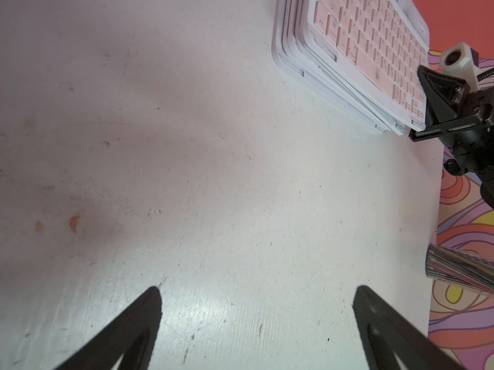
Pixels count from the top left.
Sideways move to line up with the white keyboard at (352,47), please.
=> That's 3.7 inches to the right.
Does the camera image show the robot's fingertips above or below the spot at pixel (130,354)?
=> The robot's fingertips appear above the spot at pixel (130,354) in the camera image.
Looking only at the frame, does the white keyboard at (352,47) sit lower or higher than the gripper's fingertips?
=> The white keyboard at (352,47) is higher in the frame.
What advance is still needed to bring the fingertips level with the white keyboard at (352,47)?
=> Roughly 7.0 inches.
